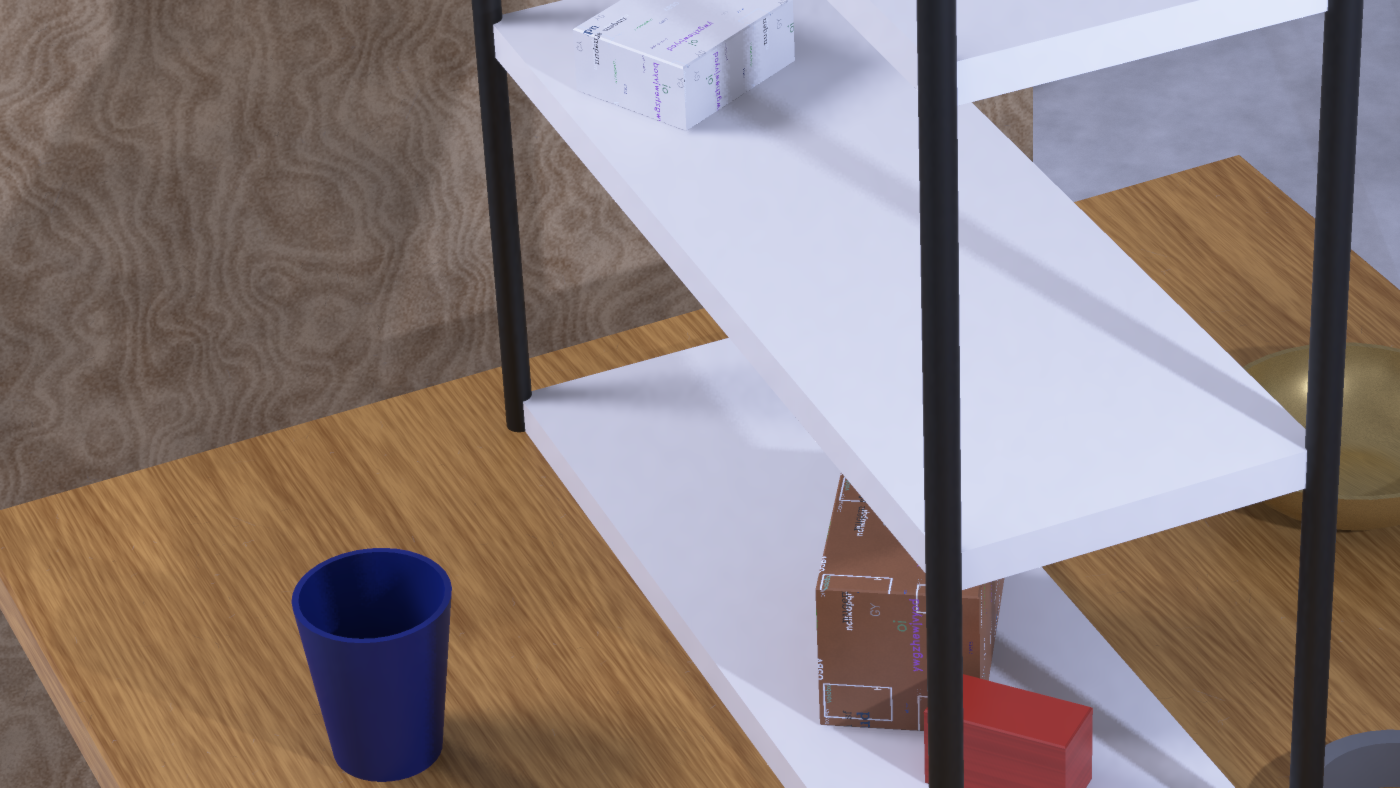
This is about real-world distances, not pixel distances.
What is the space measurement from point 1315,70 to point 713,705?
1.873 m

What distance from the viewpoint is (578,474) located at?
6.458ft

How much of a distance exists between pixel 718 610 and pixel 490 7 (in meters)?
0.296

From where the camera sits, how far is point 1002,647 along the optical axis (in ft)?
6.041

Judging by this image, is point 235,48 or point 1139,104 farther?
point 1139,104

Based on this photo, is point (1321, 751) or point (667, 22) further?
point (667, 22)

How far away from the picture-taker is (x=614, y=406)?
2016mm

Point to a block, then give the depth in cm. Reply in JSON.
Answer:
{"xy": [1021, 738], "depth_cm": 172.5}

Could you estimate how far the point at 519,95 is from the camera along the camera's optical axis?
7.581 ft

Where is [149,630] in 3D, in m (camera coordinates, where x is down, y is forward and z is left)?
(0.109, 1.909, 0.253)

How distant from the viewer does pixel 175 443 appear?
91.59 inches

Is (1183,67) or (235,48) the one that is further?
(1183,67)

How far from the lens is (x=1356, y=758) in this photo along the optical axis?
69.44 inches

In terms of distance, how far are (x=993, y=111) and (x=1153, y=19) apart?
39.60 inches

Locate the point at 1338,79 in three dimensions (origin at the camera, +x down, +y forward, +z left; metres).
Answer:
(-0.114, 1.498, -0.231)

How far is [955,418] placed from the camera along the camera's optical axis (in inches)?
59.21

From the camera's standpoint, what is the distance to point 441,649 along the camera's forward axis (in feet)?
5.847

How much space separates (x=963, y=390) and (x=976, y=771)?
0.194 meters
